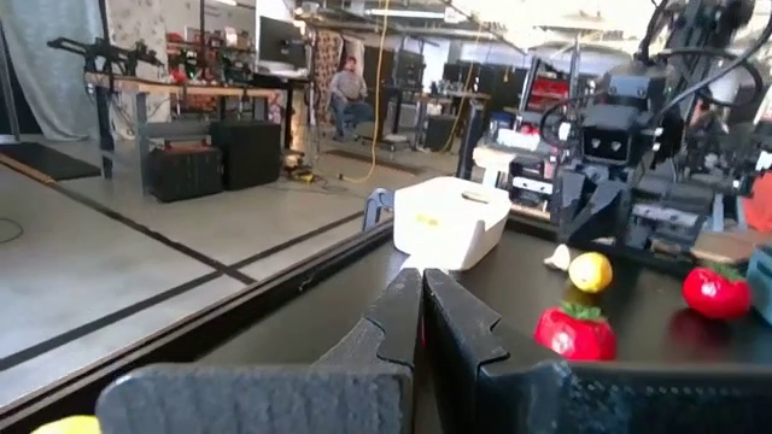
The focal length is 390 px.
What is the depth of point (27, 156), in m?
3.57
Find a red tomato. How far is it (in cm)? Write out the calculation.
Pixel: (717, 295)
Opposite edges: (709, 317), (723, 277)
Apparent size = √((723 - 709)² + (317 - 277)²) = 42 px
Physical size ≈ 5.5 cm
Distance = focal length × physical size / apparent size = 390 × 5.5 / 42 = 51.1 cm
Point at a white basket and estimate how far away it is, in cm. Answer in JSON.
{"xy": [454, 242], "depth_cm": 54.2}
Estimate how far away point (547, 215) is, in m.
0.83
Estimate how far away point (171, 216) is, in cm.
279.2
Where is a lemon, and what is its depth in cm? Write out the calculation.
Pixel: (591, 273)
Opposite edges: (576, 286), (604, 258)
Apparent size = √((604 - 576)² + (286 - 258)²) = 40 px
Physical size ≈ 5.3 cm
Distance = focal length × physical size / apparent size = 390 × 5.3 / 40 = 51.7 cm
